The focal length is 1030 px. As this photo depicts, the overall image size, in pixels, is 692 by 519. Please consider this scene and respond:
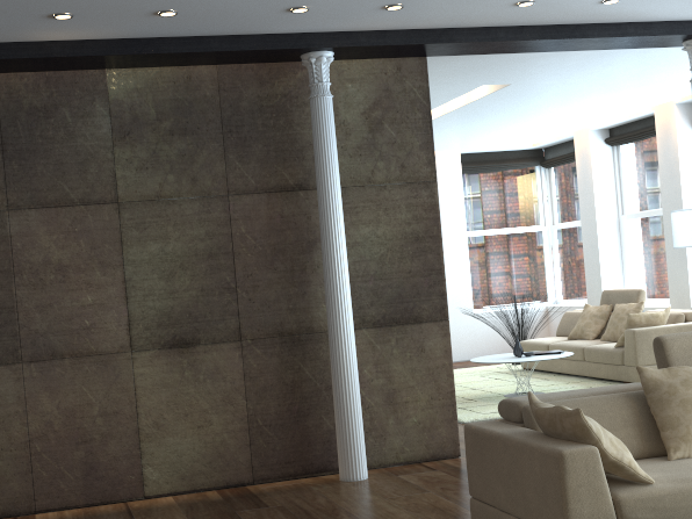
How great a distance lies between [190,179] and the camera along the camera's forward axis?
698cm

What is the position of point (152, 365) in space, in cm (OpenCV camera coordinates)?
(-130, 71, 685)

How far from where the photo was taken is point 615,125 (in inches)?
538

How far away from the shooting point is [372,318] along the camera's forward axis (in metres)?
7.32

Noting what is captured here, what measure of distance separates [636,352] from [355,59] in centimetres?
486

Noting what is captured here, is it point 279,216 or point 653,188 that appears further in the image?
point 653,188

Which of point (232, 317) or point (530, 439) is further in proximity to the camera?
point (232, 317)

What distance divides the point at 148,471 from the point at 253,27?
3000mm

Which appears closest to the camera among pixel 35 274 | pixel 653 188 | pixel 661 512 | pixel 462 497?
pixel 661 512

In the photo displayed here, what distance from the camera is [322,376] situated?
7.20m

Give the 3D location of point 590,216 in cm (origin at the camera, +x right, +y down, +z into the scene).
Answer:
(323, -56, 1397)

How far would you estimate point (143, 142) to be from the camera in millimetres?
6892

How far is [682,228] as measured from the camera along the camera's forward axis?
33.0 feet

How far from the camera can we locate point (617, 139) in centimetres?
1364

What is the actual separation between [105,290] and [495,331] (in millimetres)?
9092

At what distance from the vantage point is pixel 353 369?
6.95 metres

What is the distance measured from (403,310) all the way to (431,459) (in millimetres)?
1089

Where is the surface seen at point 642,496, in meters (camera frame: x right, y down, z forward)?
(1.25, 1.00, 4.42)

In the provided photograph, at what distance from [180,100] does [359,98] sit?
4.18ft

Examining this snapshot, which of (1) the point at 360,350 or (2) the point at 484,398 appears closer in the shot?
(1) the point at 360,350

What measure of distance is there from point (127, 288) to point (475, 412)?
3993mm

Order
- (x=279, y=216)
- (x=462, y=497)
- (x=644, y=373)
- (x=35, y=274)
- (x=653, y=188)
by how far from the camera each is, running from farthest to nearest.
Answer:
(x=653, y=188), (x=279, y=216), (x=35, y=274), (x=462, y=497), (x=644, y=373)

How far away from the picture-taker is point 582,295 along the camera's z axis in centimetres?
1496
